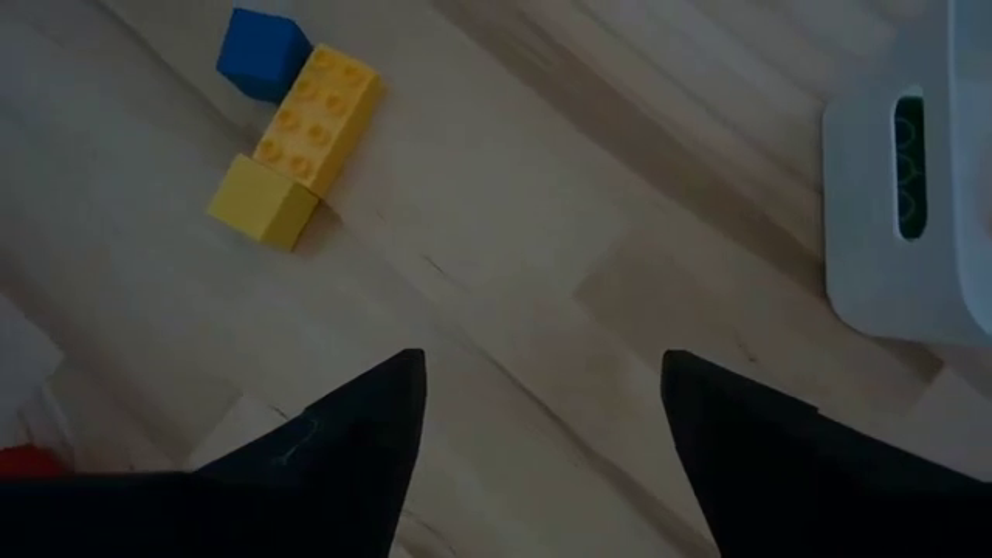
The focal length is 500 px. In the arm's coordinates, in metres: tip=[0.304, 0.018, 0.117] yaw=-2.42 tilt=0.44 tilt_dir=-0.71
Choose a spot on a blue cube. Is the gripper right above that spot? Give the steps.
Blue cube: at (267, 47)
Spot straight below the gripper: (542, 342)
Error right in the image ≈ -0.122 m
Error up in the image ≈ 0.132 m
Image right, in the arm's axes = (cos(yaw), sin(yaw)) = (cos(-2.42), sin(-2.42)) = (-0.751, -0.661)
Image up, in the arm's axes = (-sin(yaw), cos(yaw)) = (0.661, -0.751)
Move = error right · image right + error up · image up = -0.122 · (-0.751, -0.661) + 0.132 · (0.661, -0.751) = (0.179, -0.018) m
Target = tip + move = (0.304, 0.018) + (0.179, -0.018) = (0.483, 0.000) m
Length of the move = √(0.179² + (-0.018)²) = 0.180 m
Lined up (within 0.02 m)? 0.180 ≥ 0.02, so no
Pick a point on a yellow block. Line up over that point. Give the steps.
Yellow block: at (321, 118)
Spot straight below the gripper: (542, 342)
Error right in the image ≈ -0.099 m
Error up in the image ≈ 0.102 m
Image right, in the arm's axes = (cos(yaw), sin(yaw)) = (cos(-2.42), sin(-2.42)) = (-0.751, -0.661)
Image up, in the arm's axes = (-sin(yaw), cos(yaw)) = (0.661, -0.751)
Move = error right · image right + error up · image up = -0.099 · (-0.751, -0.661) + 0.102 · (0.661, -0.751) = (0.142, -0.011) m
Target = tip + move = (0.304, 0.018) + (0.142, -0.011) = (0.446, 0.007) m
Length of the move = √(0.142² + (-0.011)²) = 0.142 m
Lined up to begin with (within 0.02 m)? 0.142 ≥ 0.02, so no
